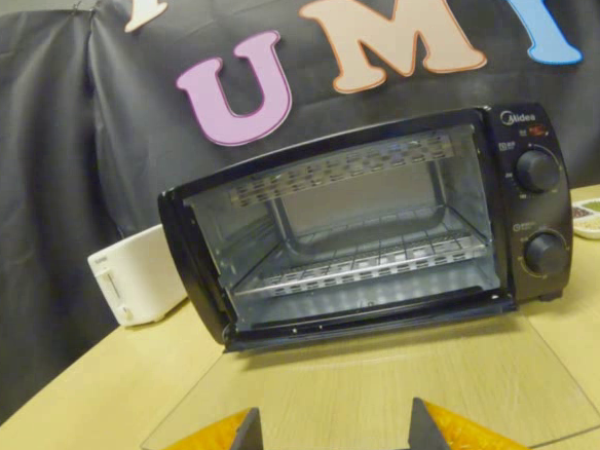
Operator: In this picture, how far from the camera is the point at <296, 155>?
Robot: 10.8 inches
Operator: Between the point at <535, 309> and the point at <409, 73>, what's closest to the camera?
Robot: the point at <535, 309>
Operator: what is distance between the point at <340, 387> and the point at <112, 263>
Robot: 18.8 inches
Operator: Which is nearer to us in this shot, the point at <112, 263> or the point at <340, 387>?
Robot: the point at <340, 387>
Operator: please estimate depth for the point at <333, 392>
Robot: 9.3 inches
